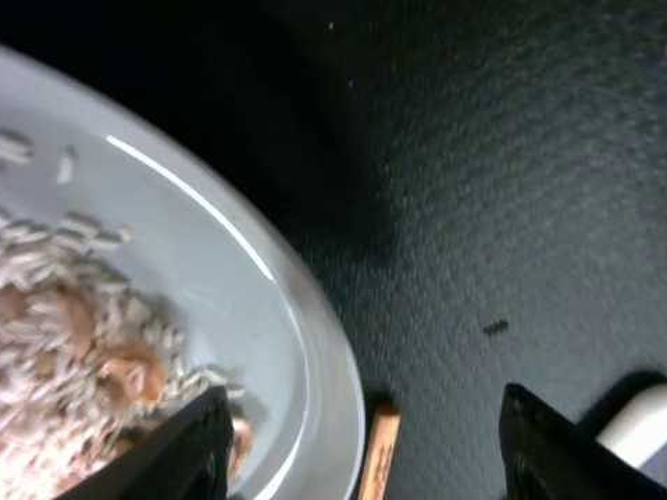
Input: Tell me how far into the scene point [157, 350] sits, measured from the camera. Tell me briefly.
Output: Somewhere near 11.5 cm.
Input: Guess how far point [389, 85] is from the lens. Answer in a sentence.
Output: It's roughly 9.8 cm from the lens.
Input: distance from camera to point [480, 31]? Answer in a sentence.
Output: It's roughly 9.3 cm from the lens.
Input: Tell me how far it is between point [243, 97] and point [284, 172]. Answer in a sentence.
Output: That's roughly 1.8 cm.
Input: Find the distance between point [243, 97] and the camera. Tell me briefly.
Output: Depth: 9.8 cm.
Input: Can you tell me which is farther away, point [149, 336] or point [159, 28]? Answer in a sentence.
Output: Point [149, 336] is deeper.
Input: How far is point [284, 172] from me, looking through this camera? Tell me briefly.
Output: Roughly 10.5 cm from the viewpoint.
